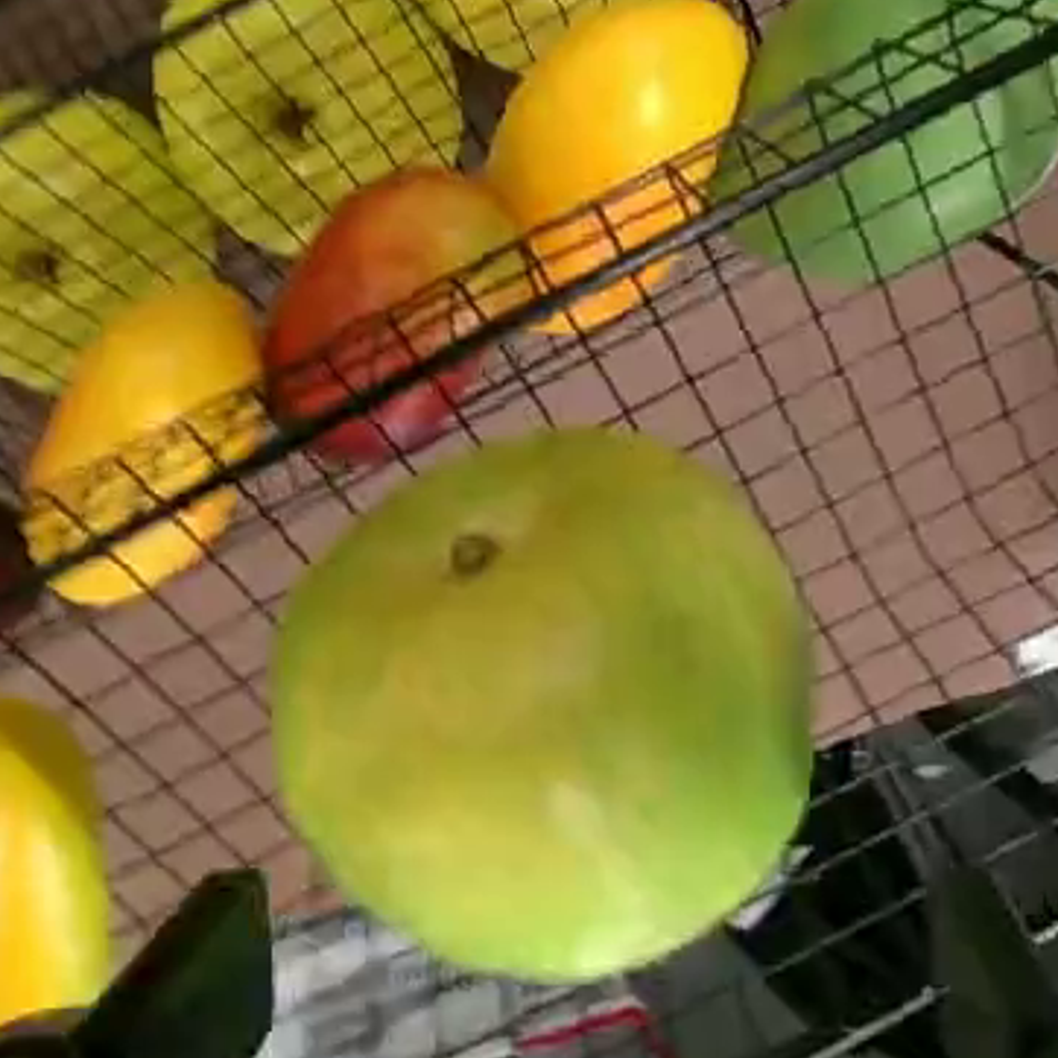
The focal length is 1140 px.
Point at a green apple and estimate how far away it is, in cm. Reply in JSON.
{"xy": [314, 89], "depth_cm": 39.4}
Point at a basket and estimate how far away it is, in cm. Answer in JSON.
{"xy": [992, 448], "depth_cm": 64.4}
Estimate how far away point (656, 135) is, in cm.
30.7
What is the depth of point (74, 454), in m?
0.325
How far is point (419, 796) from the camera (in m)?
0.175
